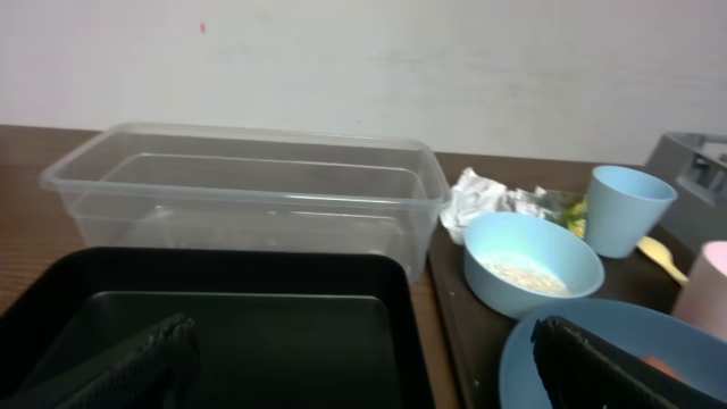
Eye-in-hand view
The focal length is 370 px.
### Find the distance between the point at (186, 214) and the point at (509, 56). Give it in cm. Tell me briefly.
The point at (186, 214) and the point at (509, 56) sit about 50.4 centimetres from each other.

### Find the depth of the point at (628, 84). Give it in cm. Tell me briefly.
The range from the camera to the point at (628, 84) is 58.4 centimetres.

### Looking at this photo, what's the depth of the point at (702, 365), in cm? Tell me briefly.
The range from the camera to the point at (702, 365) is 25.7 centimetres.

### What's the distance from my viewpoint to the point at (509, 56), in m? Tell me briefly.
In this image, the depth of the point at (509, 56) is roughly 0.555 metres.

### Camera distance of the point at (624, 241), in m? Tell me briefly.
In this image, the depth of the point at (624, 241) is roughly 0.385 metres.

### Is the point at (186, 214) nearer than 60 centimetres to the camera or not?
Yes

